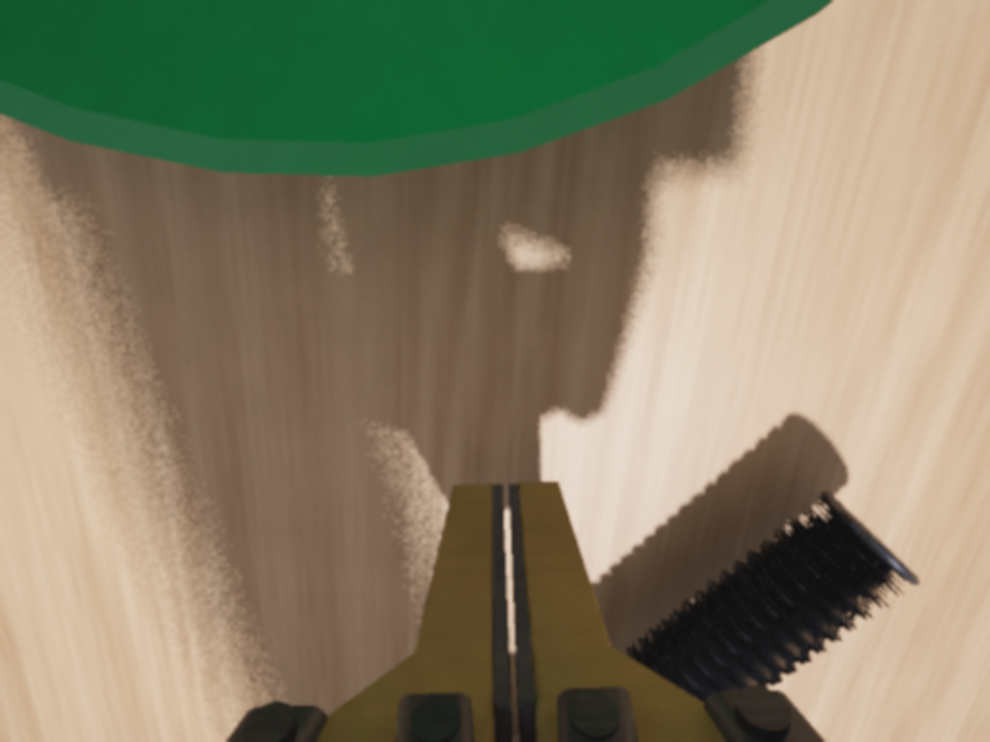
The camera is separated from the spot at (x=207, y=342) by 102 millimeters.
In image space, the end effector points at the spot at (x=207, y=342) after moving up.
In its own frame, the gripper should go toward the bolt by 45 millimeters to the right and 8 millimeters down.
